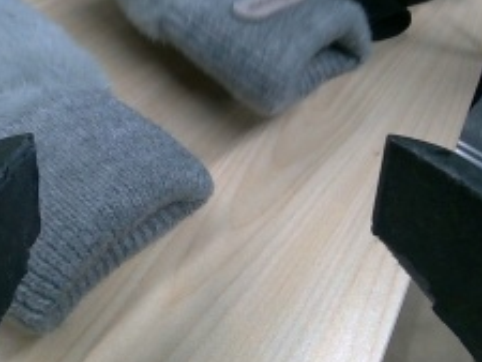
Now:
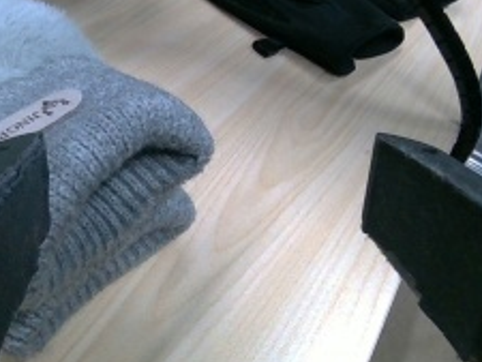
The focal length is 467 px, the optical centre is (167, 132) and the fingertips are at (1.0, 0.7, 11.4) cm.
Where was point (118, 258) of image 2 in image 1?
[135, 234]
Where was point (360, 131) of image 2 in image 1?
[371, 113]
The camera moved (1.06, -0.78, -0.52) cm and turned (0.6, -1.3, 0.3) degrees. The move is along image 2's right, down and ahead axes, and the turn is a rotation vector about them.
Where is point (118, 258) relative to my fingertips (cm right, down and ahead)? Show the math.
Match in image 1: (135, 234)
Lens distortion: small
Without the rotation = (135, 234) rotated by (-0.6, 1.3, -0.3) degrees = (146, 239)
Parallax in x = 146 - 118 = 28 px
Pixels from centre = 146 - 167 = -21 px
Depth = (focal length * move right - pixels from centre * move ahead) / parallax = (467 * 1.06 - (-21) * (-0.52)) / 28 = (495.02 - 10.92) / 28 = 484.1 / 28 = 17.3 cm
Right of the camera = (x - centre x) * depth / focal length = (118 - 167) * 17.3 / 467 = -1.8 cm
Down from the camera = (y - centre y) * depth / focal length = (258 - 132) * 17.3 / 467 = 4.7 cm
Offset = (right, down, depth) - fingertips = (-1.8, 4.7, 17.3) - (1.0, 0.7, 11.4) = (-2.8, 4.0, 5.9) cm
Between the fingers? no
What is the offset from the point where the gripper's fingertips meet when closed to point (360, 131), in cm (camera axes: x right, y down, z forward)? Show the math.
Match in image 1: (371, 113)
Lens distortion: small
Without the rotation = (371, 113) rotated by (-0.6, 1.3, -0.3) degrees = (384, 117)
Parallax in x = 384 - 360 = 24 px
Pixels from centre = 384 - 167 = 217 px
Depth = (focal length * move right - pixels from centre * move ahead) / parallax = (467 * 1.06 - 217 * (-0.52)) / 24 = (495.02 - (-112.84)) / 24 = 607.86 / 24 = 25.3 cm
Right of the camera = (x - centre x) * depth / focal length = (360 - 167) * 25.3 / 467 = 10.5 cm
Down from the camera = (y - centre y) * depth / focal length = (131 - 132) * 25.3 / 467 = -0.1 cm
Offset = (right, down, depth) - fingertips = (10.5, -0.1, 25.3) - (1.0, 0.7, 11.4) = (9.5, -0.8, 13.9) cm
Between the fingers? no
